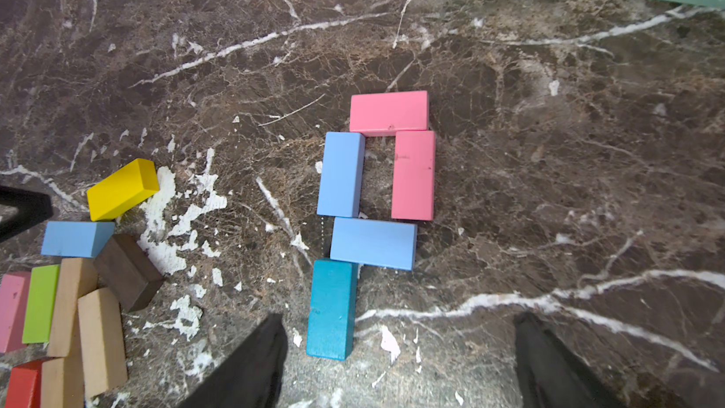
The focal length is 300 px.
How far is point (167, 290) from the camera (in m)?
0.254
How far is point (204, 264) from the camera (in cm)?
25.1
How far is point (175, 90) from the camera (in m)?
0.292
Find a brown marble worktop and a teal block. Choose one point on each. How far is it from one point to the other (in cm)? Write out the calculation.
Brown marble worktop: at (571, 127), depth: about 21.0 cm
Teal block: at (332, 308), depth: about 20.8 cm
Difference in the image plane: about 20.8 cm
Depth difference = 21.0 - 20.8 = 0.2 cm
Total distance = sqrt(difference in the image plane^2 + depth difference^2) = sqrt(20.8^2 + 0.2^2) = 20.8 cm
